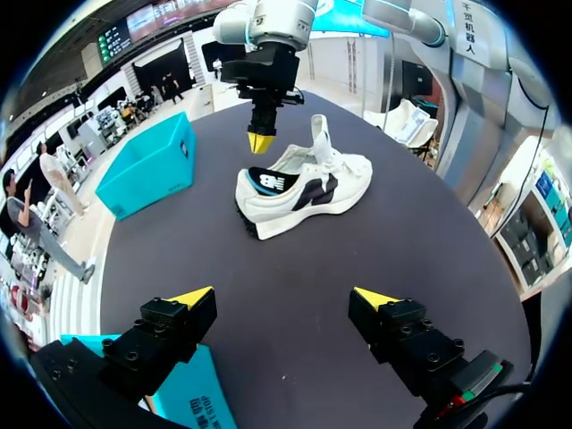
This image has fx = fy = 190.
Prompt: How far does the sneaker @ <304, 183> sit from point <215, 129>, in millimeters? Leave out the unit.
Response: 623

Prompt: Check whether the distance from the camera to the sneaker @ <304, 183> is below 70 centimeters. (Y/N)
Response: Y

